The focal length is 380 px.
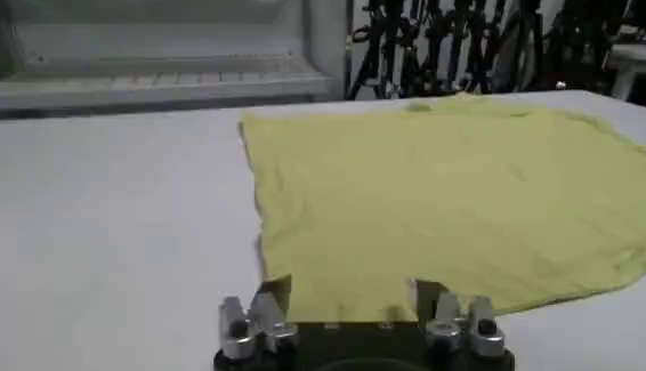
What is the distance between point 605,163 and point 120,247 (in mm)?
521

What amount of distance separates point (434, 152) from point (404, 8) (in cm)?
89.7

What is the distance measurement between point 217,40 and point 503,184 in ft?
3.85

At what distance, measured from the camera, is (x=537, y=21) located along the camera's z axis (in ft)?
4.40

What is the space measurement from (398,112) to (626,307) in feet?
1.38

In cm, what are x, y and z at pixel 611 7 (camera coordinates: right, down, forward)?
(98.1, -60.6, 127.3)

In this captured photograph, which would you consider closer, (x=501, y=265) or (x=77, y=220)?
(x=501, y=265)

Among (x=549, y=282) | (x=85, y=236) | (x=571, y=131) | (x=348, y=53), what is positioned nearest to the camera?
(x=549, y=282)

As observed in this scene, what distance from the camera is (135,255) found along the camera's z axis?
0.917 feet

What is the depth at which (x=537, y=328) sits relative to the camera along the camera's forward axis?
0.734 feet

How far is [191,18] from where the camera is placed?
1.25 meters

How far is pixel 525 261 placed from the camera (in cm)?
27.3

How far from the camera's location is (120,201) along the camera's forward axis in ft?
1.15

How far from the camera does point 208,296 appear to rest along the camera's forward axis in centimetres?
24.4

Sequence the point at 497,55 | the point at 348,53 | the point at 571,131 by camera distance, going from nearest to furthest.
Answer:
1. the point at 571,131
2. the point at 348,53
3. the point at 497,55

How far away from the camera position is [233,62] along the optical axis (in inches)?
49.45

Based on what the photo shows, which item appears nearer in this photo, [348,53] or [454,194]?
[454,194]

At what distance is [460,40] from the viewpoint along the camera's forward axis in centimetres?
130.8

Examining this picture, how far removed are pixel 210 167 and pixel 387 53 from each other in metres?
0.94

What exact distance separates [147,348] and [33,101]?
3.198 ft

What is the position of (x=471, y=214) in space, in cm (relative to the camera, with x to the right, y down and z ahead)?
(13.3, 2.5, 33.2)

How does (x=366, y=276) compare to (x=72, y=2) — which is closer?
(x=366, y=276)

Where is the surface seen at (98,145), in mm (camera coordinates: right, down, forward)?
(-277, -49, 469)
